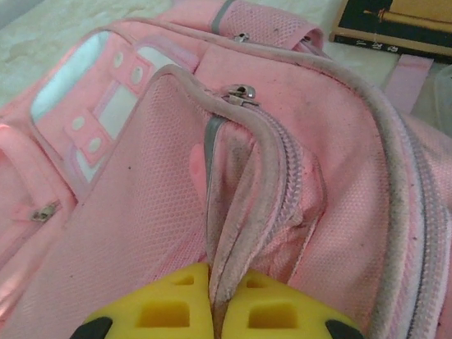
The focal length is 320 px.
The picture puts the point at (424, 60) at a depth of 288 mm.
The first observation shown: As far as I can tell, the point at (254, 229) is 80 mm from the camera.
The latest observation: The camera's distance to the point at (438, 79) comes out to 275 mm.
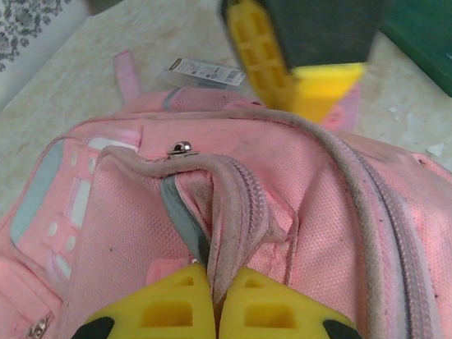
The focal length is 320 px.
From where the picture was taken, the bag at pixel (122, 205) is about 128 mm away.
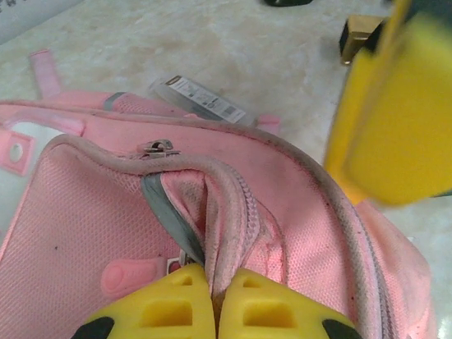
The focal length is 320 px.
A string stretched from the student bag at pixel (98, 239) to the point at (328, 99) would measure 352 mm.
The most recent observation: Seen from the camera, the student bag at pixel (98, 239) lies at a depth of 144 mm.
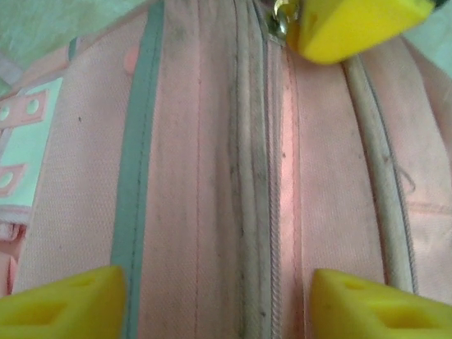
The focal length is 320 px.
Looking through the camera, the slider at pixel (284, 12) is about 120 mm away.
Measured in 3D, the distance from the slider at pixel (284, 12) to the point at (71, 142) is 115 mm.
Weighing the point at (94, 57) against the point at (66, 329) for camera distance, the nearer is the point at (66, 329).
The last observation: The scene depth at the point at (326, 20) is 102 mm.
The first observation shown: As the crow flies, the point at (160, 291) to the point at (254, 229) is 27 mm.
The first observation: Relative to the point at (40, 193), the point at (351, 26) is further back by 53 mm.
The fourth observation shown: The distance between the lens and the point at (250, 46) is 118 mm.
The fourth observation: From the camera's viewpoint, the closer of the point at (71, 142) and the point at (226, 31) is the point at (226, 31).
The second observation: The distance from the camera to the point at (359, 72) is 130 mm.
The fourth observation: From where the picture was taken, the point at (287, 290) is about 99 mm away.
